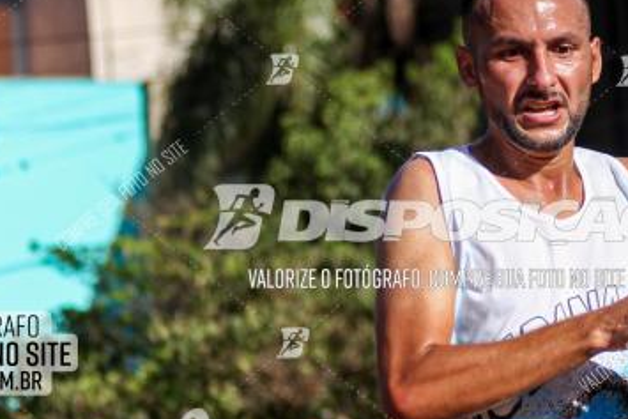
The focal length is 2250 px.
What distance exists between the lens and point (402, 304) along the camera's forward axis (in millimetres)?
3703

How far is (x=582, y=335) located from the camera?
349cm

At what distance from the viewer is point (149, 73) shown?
35409 millimetres

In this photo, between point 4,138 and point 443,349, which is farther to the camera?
point 4,138

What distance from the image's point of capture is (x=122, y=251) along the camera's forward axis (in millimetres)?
24821

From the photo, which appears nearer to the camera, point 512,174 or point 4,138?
point 512,174

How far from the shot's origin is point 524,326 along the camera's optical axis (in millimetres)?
3752

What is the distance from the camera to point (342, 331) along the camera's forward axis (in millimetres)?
22478

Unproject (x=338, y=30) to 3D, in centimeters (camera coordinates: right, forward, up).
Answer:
(29, 2591, 205)

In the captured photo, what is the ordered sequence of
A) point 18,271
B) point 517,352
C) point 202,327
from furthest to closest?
point 18,271 → point 202,327 → point 517,352

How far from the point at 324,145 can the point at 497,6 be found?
20275mm

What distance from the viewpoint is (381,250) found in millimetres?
3764

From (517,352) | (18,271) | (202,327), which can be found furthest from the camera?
(18,271)

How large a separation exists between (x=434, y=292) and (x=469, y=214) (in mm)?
169

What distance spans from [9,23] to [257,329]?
14.9 m

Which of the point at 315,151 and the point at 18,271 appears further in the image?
the point at 18,271

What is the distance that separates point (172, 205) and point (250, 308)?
342 cm

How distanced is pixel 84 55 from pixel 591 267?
32123 mm

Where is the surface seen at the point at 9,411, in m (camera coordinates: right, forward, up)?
(-3.17, 23.65, -2.11)

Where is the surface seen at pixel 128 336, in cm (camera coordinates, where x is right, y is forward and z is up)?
(-198, 2411, -136)

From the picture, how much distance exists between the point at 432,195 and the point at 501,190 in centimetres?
13

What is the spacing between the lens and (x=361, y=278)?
19.6 m

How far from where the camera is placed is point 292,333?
26.2 ft
